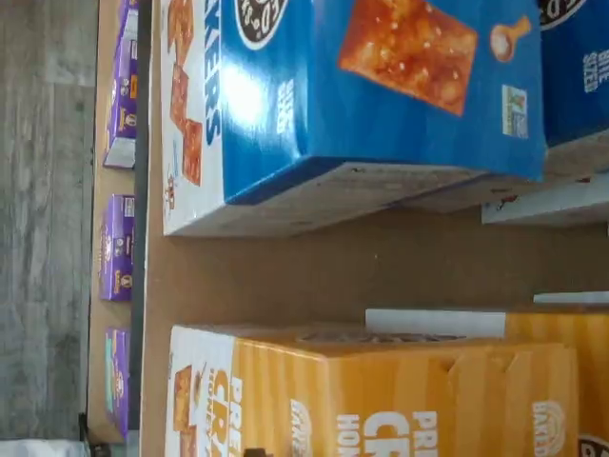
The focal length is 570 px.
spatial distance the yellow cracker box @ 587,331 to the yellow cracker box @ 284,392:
0.125 m
